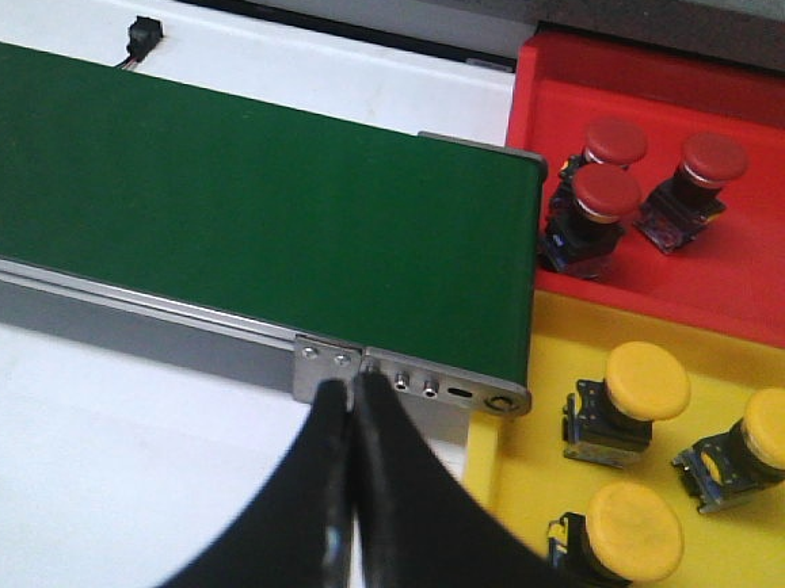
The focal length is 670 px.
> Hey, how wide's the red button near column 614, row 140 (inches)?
About 1.3 inches across.
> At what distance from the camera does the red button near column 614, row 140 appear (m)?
Roughly 0.398 metres from the viewpoint.
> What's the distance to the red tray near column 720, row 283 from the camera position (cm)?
About 43.3 centimetres.
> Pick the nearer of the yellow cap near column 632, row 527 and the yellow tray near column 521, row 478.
Should be the yellow cap.
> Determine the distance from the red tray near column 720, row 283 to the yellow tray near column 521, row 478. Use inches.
Estimated: 7.8 inches.
